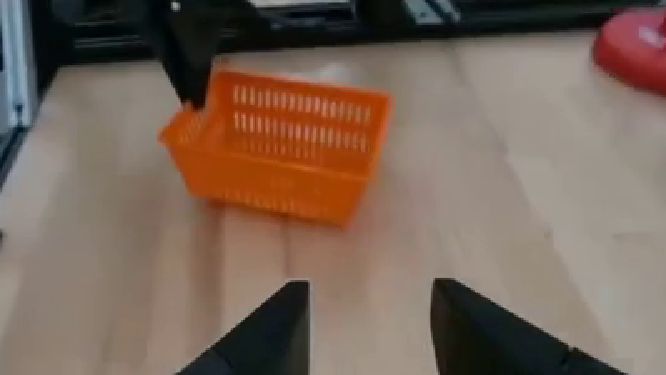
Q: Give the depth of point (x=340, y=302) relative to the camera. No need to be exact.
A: ~13 inches
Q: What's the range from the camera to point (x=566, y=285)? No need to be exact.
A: ~14 inches
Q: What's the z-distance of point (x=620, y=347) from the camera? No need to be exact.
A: ~13 inches
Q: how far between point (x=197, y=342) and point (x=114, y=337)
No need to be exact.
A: ~2 inches
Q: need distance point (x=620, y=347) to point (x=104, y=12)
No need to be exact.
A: ~16 inches
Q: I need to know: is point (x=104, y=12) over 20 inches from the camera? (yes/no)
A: No
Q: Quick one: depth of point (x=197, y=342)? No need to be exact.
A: ~13 inches
